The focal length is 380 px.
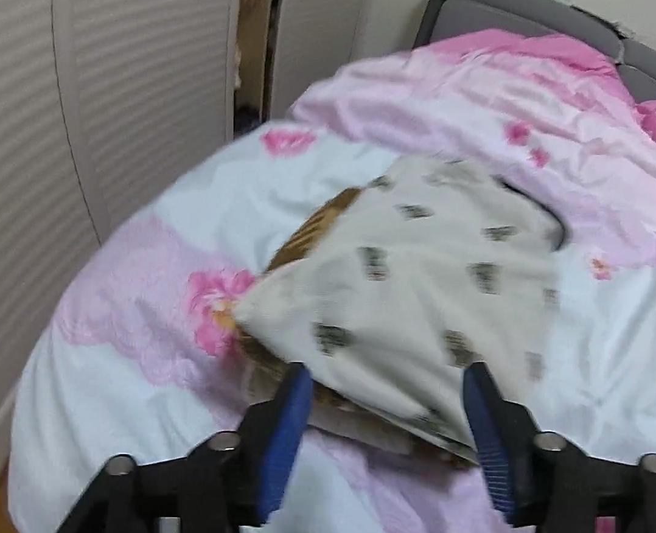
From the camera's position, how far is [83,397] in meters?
0.206

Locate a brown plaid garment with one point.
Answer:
[313,228]

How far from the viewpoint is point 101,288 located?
0.880 ft

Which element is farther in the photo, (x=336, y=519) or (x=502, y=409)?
(x=336, y=519)

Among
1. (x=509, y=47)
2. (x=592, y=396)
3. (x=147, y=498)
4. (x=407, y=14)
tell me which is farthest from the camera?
(x=407, y=14)

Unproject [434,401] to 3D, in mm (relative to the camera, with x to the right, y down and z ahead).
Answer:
(57, 75, 191)

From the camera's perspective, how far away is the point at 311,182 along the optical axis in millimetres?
385

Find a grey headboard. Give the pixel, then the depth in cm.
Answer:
(574, 27), 120.6 cm

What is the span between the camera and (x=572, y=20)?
120.3 cm

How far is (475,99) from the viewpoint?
1.868 feet

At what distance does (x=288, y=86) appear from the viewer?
156.3 cm

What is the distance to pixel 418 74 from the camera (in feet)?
2.056

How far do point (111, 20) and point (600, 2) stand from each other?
2.164 m

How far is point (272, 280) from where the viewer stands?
22.1cm

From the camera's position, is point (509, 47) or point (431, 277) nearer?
point (431, 277)

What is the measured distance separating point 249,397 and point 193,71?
108.9cm

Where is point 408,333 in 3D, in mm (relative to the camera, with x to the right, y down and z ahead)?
(44, 37, 202)

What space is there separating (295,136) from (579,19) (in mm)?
1755

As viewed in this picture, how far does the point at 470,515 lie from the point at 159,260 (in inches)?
12.18
